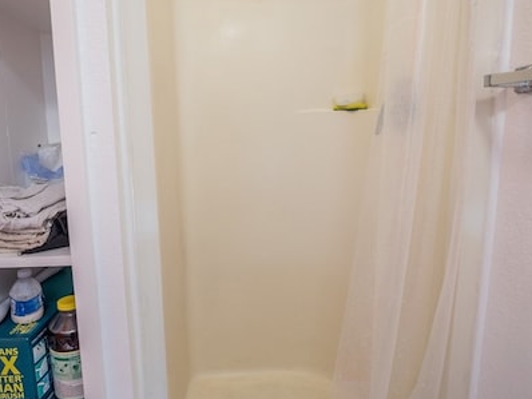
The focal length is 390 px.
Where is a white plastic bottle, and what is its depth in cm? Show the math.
Position in the image: (26, 298)
Edges: (26, 268), (26, 323)
Apparent size = 323 - 268 = 55 px
True size ≈ 11.2 cm
Depth = focal length × true size / apparent size = 390 × 11.2 / 55 = 79.4 cm
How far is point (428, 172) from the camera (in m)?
0.872
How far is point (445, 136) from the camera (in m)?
0.849
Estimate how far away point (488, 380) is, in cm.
87.0
